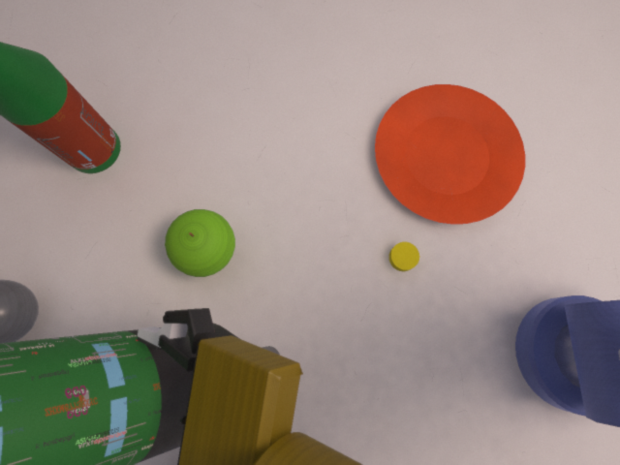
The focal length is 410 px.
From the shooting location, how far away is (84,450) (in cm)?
22.2

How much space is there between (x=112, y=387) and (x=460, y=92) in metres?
0.51

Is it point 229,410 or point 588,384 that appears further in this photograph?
point 588,384

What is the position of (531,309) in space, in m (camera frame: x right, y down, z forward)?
(0.259, 0.090, 0.483)

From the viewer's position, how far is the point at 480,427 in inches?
18.01

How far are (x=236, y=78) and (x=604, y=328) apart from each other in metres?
0.50

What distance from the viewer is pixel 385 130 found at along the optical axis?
0.53 m

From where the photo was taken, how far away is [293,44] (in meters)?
0.57

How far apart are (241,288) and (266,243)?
2.40 inches

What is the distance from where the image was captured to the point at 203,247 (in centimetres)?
42.9

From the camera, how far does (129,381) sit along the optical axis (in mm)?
248

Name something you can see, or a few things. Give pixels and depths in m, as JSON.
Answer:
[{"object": "cap", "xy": [404, 257], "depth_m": 0.486}, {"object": "bottle", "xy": [91, 400], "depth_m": 0.227}, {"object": "plate", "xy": [449, 154], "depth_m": 0.529}]

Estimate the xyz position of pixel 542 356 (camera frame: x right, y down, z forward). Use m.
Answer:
(0.249, 0.134, 0.443)

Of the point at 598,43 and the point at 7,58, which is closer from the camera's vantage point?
the point at 7,58

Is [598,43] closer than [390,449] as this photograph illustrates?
No

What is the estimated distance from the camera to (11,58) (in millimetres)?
352

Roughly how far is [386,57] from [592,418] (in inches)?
18.74

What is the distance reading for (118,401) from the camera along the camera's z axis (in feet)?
0.78
